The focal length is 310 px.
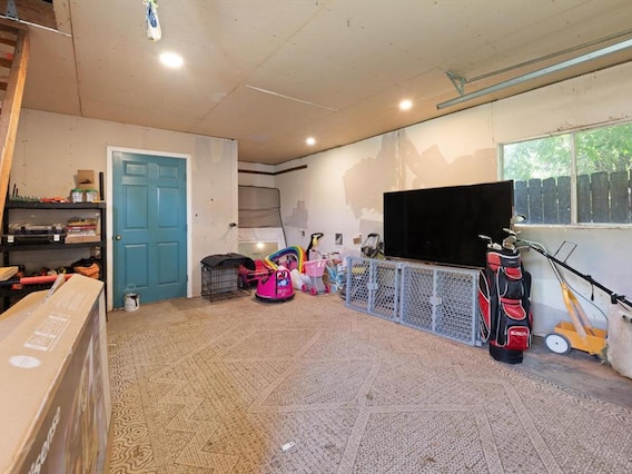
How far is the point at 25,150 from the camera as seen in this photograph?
3.54m

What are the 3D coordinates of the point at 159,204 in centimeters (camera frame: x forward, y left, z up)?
(438, 226, 47)

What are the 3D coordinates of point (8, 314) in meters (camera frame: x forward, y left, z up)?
(1.28, 1.33, -0.33)

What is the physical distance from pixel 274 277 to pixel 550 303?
124 inches

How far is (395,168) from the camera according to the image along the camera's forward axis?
4556 millimetres

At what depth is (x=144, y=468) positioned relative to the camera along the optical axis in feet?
4.86

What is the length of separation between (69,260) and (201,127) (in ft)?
7.98

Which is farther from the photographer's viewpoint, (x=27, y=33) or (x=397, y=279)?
(x=397, y=279)

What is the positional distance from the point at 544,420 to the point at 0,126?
3.60m

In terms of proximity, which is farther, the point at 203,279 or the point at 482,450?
the point at 203,279

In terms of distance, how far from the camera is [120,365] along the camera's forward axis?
8.17 feet

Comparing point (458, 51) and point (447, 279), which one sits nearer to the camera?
point (458, 51)

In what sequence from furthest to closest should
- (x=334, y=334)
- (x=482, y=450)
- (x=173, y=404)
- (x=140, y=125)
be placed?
(x=140, y=125)
(x=334, y=334)
(x=173, y=404)
(x=482, y=450)

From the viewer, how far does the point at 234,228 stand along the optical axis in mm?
5088

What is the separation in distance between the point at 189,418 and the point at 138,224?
3176mm

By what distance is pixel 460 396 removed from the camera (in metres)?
2.15

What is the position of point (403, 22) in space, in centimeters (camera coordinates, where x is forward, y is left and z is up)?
(212, -58, 145)

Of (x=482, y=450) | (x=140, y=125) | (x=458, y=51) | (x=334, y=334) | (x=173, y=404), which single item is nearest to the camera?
(x=482, y=450)

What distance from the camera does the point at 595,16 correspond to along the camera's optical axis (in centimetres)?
213

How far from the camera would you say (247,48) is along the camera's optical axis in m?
2.37

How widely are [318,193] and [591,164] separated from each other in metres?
3.93

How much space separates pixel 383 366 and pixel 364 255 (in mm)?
2268

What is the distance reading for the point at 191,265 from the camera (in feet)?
15.3
